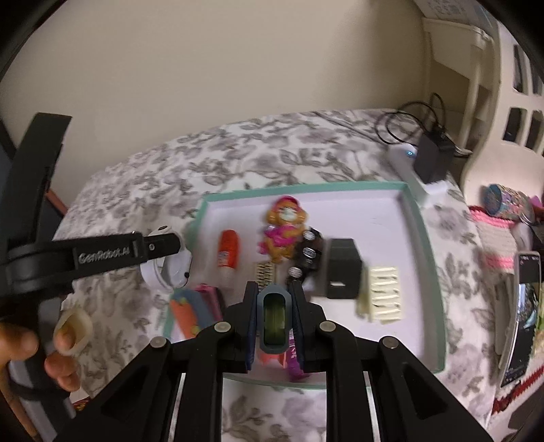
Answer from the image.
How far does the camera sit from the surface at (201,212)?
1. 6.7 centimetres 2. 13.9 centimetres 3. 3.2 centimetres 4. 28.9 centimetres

4

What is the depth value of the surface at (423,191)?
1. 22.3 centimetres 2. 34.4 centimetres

1

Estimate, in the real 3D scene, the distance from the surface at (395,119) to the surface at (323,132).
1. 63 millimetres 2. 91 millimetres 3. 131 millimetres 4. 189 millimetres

4

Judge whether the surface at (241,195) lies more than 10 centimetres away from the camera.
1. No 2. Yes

2

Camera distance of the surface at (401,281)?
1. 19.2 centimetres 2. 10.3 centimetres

1

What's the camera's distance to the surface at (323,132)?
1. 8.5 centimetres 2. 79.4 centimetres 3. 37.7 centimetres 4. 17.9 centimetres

3

